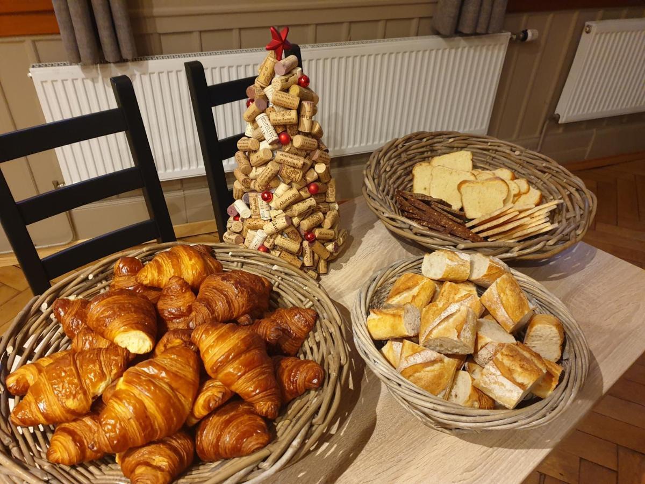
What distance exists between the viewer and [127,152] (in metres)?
2.18

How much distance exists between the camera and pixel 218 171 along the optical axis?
135cm

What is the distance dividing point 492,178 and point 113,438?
113cm

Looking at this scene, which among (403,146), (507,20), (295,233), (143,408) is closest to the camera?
(143,408)

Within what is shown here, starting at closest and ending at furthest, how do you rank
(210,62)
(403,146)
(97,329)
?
(97,329) → (403,146) → (210,62)

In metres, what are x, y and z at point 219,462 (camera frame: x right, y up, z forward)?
(-0.16, -0.34, 0.72)

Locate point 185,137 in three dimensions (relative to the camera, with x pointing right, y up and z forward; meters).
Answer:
(-0.65, 0.50, 2.22)

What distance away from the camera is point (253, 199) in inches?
44.6

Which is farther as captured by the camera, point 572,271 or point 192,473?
point 572,271

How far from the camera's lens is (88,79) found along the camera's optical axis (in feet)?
6.35

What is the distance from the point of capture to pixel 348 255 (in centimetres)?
123

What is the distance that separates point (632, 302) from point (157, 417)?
109 centimetres

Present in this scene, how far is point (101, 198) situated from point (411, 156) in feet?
3.03

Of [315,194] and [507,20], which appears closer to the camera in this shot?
[315,194]

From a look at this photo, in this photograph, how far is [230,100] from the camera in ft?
4.37

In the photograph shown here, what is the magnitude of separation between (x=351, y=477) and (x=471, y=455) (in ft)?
0.68

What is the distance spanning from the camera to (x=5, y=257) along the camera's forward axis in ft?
7.51

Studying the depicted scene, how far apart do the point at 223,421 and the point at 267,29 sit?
6.29 feet

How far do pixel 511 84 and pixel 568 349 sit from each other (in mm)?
2350

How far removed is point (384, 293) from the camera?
1.00 m

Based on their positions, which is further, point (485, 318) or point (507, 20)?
point (507, 20)

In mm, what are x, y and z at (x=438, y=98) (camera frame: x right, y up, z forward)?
(639, 787, 2572)

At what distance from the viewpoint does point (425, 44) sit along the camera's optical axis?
2.36 meters
